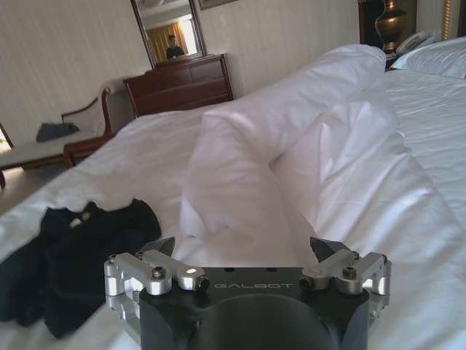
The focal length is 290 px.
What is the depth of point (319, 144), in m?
0.436
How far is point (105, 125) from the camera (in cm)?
313.3
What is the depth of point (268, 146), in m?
0.386
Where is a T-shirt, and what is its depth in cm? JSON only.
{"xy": [73, 249], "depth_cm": 47.0}
